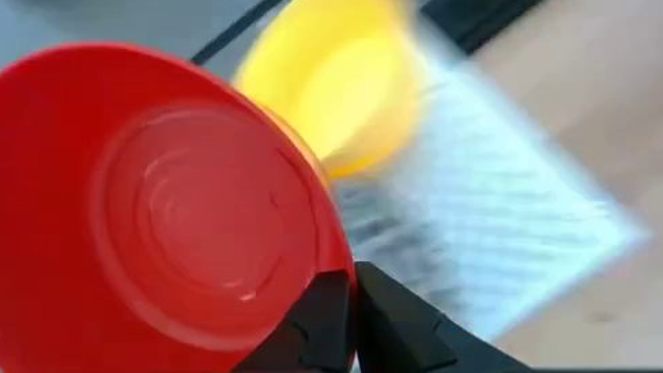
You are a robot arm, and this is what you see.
<question>Which of the point at column 189, row 248 or the point at column 647, row 41 is the shorter distance from the camera?
A: the point at column 189, row 248
B: the point at column 647, row 41</question>
<answer>A</answer>
<question>Compute the depth of the point at column 316, row 306 in camera coordinates.
A: 2.9 cm
B: 1.8 cm
C: 4.8 cm
D: 7.9 cm</question>
<answer>D</answer>
<question>What depth does the camera see the point at column 146, row 3 at?
A: 847.5 cm
B: 403.8 cm
C: 192.4 cm
D: 91.7 cm</question>
<answer>C</answer>
<question>Work out how far the point at column 275, row 37 is from the camera's viewpoint.
A: 19.4 cm
B: 28.7 cm</question>
<answer>B</answer>
